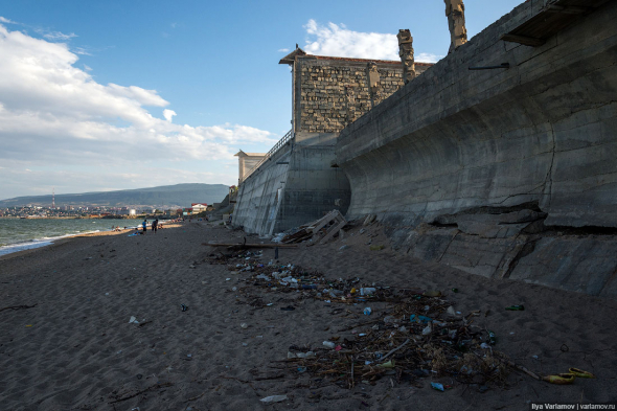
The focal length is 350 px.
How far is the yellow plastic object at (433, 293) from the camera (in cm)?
589.5
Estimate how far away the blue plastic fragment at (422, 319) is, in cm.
487.1
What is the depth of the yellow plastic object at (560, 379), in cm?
302.9
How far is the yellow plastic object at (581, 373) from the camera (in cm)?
304.8
